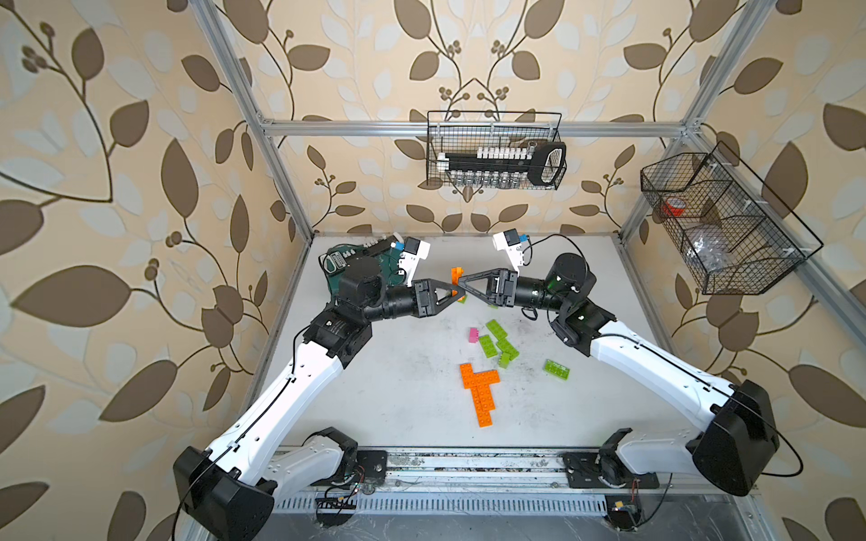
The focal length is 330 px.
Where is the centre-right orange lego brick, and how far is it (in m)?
(486, 400), 0.845 m
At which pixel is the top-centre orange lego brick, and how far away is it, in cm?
(481, 378), 87.4 cm
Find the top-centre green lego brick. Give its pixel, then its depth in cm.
(494, 326), 99.3 cm
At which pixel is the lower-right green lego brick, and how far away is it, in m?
(558, 370), 0.904 m
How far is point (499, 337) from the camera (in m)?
0.971
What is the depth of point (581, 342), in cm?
56.5
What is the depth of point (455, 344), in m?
0.963
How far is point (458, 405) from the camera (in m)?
0.851
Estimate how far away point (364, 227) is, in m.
1.246
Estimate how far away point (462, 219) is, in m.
1.213
